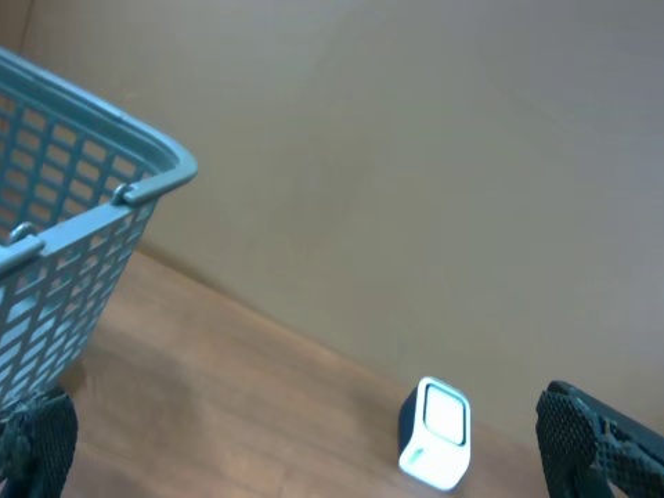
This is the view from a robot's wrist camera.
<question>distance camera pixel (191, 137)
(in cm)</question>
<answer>68.5 centimetres or so.</answer>
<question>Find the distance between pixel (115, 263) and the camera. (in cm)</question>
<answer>It's about 38.9 centimetres away.</answer>
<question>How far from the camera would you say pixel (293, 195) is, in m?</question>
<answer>That's 0.703 metres.</answer>
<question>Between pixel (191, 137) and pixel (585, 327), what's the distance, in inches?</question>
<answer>It comes to 27.3 inches.</answer>
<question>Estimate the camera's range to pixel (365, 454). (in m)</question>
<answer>Looks like 0.612 metres.</answer>
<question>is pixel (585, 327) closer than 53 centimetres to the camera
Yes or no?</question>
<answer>No.</answer>
